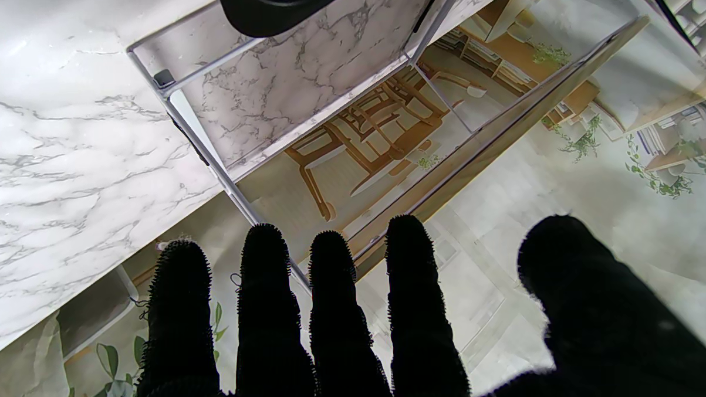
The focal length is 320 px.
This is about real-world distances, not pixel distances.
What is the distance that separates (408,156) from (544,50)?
0.651 m

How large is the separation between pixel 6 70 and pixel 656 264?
3.877 ft

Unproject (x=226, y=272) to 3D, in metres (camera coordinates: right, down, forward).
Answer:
(-0.265, 0.157, 0.668)

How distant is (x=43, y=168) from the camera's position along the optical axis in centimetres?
20.8

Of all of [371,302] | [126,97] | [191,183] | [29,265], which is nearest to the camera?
[126,97]

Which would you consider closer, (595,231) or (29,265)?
(29,265)

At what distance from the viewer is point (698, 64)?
1.047 m

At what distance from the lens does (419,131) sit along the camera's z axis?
87.0cm

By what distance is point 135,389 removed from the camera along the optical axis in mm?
585

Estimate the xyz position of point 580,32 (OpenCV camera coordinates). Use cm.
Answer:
(76.1, -55.5, 108.1)

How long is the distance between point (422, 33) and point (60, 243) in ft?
1.737

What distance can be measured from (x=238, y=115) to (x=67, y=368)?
626 mm

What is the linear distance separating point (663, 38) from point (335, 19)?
1343mm

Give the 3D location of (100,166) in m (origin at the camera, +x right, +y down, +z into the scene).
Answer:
(-0.197, -0.025, 0.247)

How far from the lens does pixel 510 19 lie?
1078 millimetres

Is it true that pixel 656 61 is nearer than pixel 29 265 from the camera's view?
No

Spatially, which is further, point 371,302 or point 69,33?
point 371,302

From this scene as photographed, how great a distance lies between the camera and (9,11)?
126mm

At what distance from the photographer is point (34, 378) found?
562mm

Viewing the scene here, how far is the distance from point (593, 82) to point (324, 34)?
40.54 inches

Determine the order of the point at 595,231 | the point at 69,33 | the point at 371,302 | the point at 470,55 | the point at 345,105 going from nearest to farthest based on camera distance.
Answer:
the point at 69,33
the point at 345,105
the point at 371,302
the point at 595,231
the point at 470,55

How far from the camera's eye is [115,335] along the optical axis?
60.4 cm

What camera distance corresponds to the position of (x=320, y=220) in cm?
75.8
